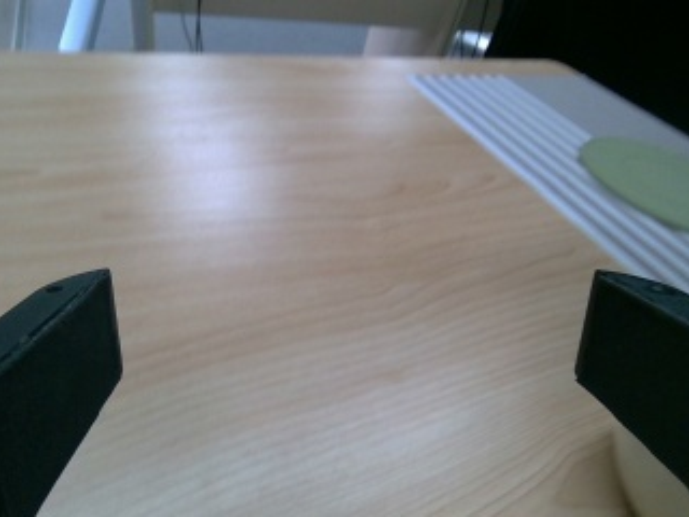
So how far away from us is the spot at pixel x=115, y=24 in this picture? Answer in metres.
1.702m
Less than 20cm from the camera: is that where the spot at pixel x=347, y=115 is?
No
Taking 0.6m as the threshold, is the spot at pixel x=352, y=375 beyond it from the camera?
No
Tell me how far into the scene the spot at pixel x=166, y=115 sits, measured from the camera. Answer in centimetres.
36.3cm
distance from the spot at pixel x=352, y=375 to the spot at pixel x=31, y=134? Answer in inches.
10.9in
